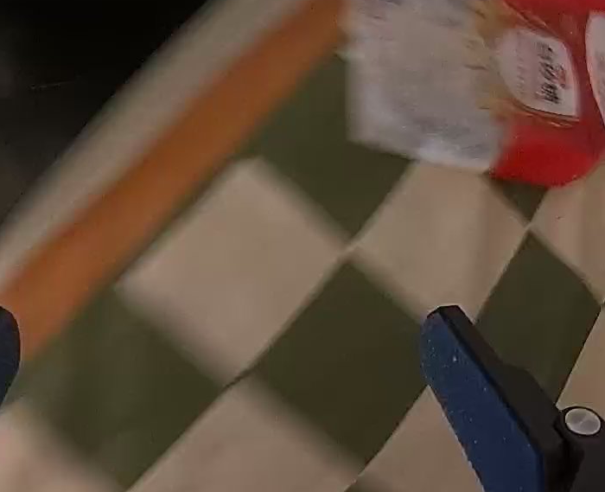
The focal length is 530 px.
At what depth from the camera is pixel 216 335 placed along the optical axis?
24.1 cm

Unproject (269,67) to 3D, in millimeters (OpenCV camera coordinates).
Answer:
(-16, -93, 266)

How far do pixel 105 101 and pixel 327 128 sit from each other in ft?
0.376

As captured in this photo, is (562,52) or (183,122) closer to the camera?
(183,122)

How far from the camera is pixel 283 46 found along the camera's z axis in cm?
27.0

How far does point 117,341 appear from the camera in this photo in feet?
0.752

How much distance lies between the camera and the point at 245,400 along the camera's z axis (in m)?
0.240

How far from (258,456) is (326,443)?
0.107 feet

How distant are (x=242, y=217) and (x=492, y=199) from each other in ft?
0.461

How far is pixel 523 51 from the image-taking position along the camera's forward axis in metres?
0.309

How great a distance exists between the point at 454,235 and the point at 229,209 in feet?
0.394

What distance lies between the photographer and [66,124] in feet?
0.777

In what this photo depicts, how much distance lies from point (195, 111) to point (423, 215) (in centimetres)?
12.9

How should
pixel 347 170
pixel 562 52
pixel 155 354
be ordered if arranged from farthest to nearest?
pixel 562 52
pixel 347 170
pixel 155 354

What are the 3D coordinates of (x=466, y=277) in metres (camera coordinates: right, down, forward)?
(0.088, 0.019, 0.276)

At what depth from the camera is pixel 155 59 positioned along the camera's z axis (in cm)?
25.2

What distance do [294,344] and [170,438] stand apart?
0.072 m

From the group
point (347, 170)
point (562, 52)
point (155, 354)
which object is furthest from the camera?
point (562, 52)

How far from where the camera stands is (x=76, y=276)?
228 millimetres

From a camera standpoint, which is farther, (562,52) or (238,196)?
(562,52)

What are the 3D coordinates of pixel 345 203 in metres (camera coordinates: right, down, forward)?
(0.021, -0.021, 0.265)

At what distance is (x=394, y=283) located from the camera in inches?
10.47

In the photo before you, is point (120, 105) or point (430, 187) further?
point (430, 187)
